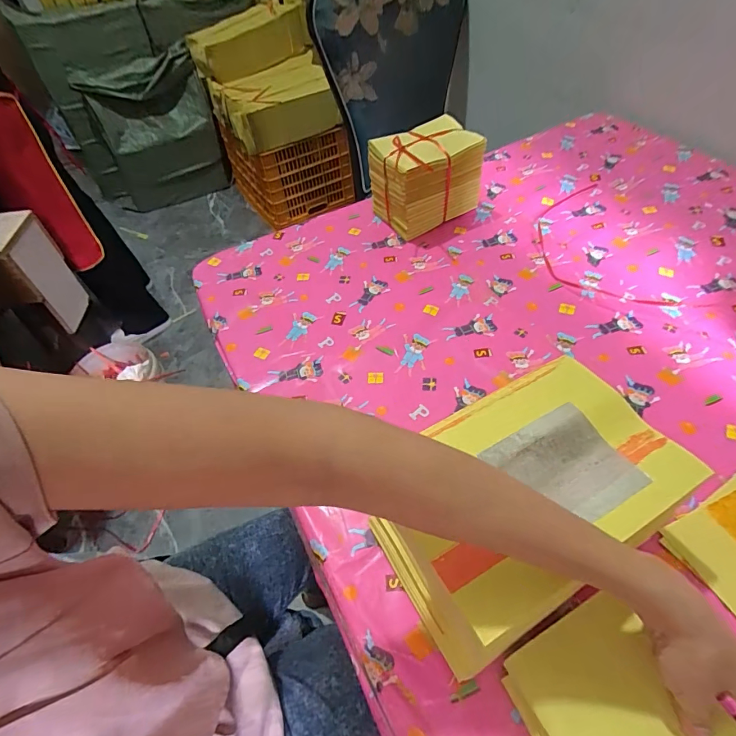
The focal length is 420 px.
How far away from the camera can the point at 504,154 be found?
0.87m

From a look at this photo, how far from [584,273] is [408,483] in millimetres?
572

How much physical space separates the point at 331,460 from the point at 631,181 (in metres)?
0.86

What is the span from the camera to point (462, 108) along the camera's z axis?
1301 millimetres

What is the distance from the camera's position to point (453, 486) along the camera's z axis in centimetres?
23.3

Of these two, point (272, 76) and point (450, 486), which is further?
point (272, 76)

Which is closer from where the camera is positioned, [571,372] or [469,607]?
[469,607]

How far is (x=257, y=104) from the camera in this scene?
1.65 m

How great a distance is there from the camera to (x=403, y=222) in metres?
0.72

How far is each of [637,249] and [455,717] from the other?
2.254 feet

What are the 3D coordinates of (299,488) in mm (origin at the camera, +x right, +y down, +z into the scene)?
(-37, 65, 229)

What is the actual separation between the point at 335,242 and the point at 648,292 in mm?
503

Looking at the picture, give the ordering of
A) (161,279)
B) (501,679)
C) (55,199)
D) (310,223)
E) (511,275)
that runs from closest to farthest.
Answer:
(501,679) < (511,275) < (310,223) < (55,199) < (161,279)

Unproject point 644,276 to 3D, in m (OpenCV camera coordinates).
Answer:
(0.421, -0.139, 0.643)

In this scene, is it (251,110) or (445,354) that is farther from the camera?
(251,110)

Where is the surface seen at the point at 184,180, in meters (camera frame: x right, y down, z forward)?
(-0.933, -0.956, 2.149)

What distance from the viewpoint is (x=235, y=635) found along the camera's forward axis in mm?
451

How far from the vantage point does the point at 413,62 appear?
1148 millimetres

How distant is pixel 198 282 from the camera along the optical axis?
708 mm

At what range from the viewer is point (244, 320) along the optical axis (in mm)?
654

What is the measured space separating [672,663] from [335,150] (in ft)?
6.29

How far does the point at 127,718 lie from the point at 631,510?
0.35m

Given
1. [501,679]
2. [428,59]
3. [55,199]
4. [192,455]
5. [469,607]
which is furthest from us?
[55,199]
